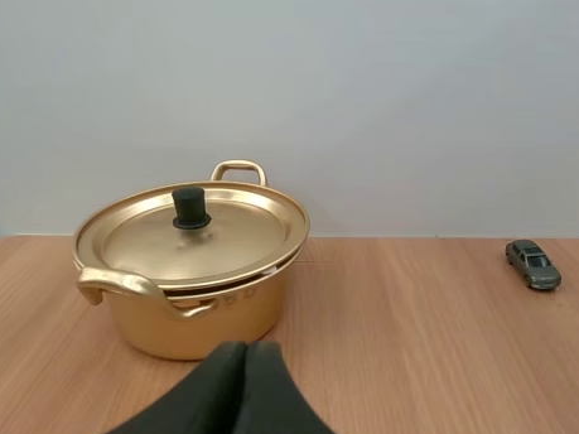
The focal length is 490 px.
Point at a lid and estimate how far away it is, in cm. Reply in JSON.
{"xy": [191, 236], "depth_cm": 34.3}
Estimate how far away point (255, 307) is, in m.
0.331
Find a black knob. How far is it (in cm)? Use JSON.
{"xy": [188, 198], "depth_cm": 34.3}
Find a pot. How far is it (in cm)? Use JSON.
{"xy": [188, 261], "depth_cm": 31.5}
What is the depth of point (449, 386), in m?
0.315
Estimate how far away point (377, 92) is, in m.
0.439
